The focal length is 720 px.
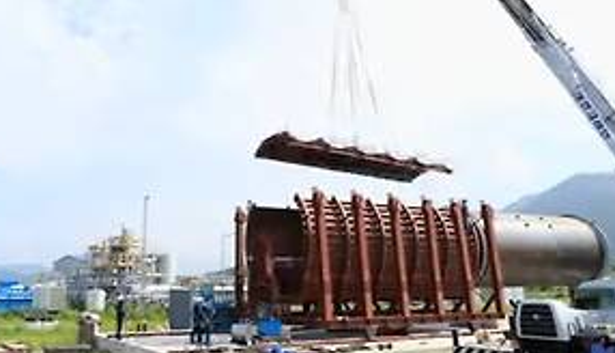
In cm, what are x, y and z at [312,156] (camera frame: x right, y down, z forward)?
(12, -68, 2357)

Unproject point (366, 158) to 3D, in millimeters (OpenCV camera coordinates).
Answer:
(1930, -651, 24699)

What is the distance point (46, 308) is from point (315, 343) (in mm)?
38553

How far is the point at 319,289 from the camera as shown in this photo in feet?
74.9

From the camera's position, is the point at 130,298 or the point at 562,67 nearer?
the point at 562,67

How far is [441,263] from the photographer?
26.4 m

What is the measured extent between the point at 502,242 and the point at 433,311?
492 centimetres

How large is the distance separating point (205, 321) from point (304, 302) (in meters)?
3.52

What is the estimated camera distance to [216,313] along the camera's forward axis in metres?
23.4

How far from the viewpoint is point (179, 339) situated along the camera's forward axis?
23967 mm

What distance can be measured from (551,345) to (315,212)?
27.4 ft

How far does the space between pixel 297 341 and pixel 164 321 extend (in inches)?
847

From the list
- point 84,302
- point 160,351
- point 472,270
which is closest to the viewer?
point 160,351

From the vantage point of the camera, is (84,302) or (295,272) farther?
(84,302)

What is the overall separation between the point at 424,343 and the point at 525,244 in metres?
9.26

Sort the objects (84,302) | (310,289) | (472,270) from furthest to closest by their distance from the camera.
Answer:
1. (84,302)
2. (472,270)
3. (310,289)

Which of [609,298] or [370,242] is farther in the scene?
[370,242]

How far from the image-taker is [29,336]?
30035 millimetres

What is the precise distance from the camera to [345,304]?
24.2 meters

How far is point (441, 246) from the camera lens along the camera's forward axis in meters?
26.5

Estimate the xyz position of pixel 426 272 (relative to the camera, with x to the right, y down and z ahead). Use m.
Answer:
(3.97, 3.20, 25.63)

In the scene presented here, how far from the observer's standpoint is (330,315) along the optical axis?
884 inches

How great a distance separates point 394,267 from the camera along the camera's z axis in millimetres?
24679
